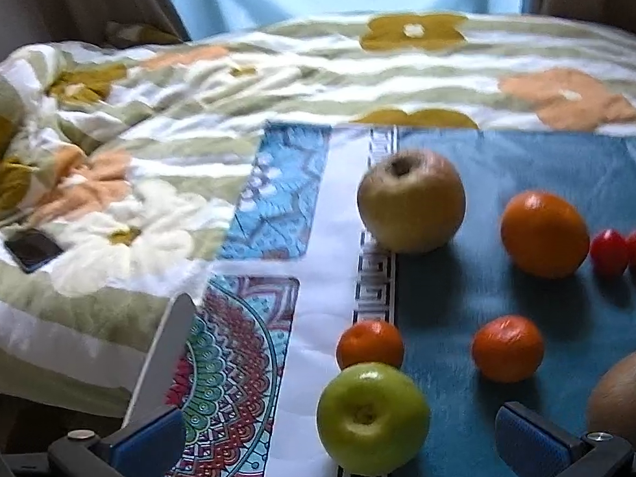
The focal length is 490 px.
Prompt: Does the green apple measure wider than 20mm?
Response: Yep.

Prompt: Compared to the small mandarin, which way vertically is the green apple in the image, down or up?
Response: Down.

